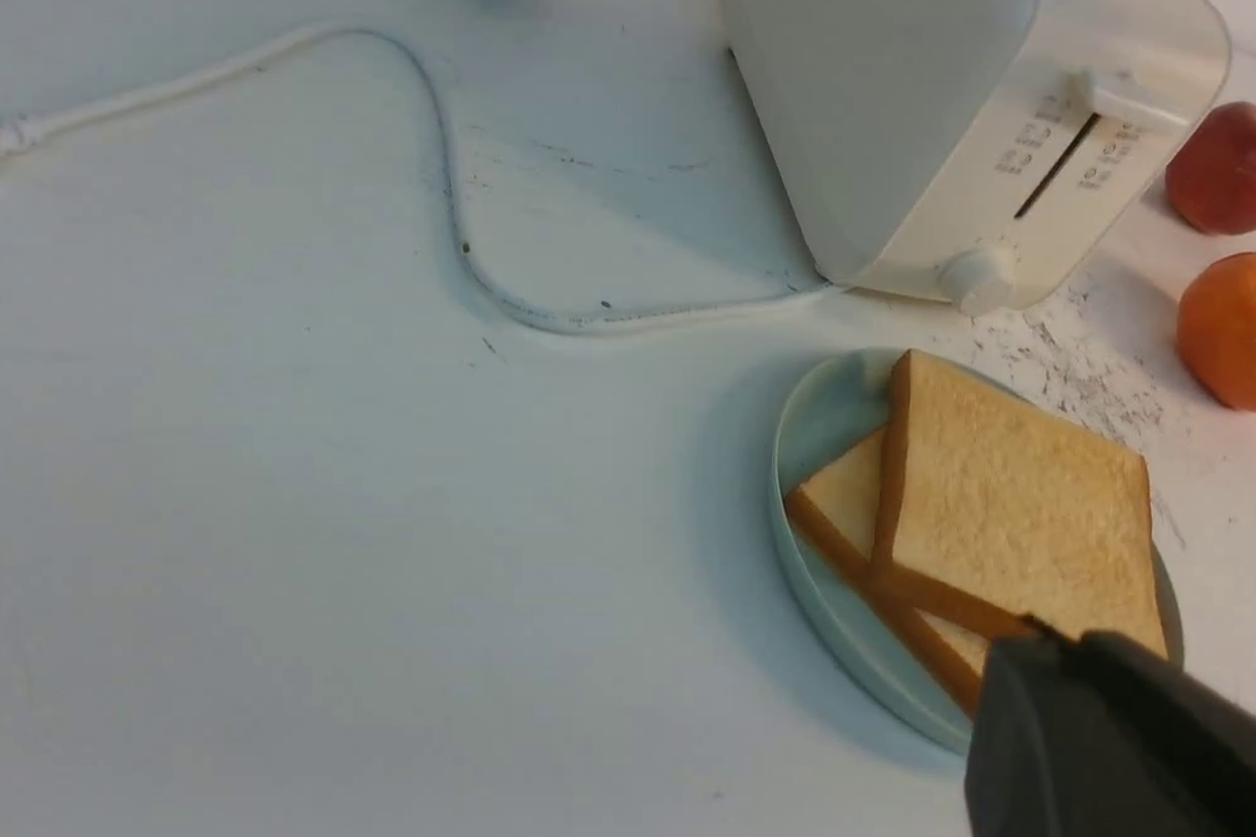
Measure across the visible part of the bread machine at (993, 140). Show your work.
True span ≈ 18.0 cm
Edges: (768, 140), (1182, 140)
Apparent span = 1182 − 768 = 414 px
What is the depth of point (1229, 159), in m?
0.67
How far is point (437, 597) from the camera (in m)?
0.35
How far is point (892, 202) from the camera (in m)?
0.47
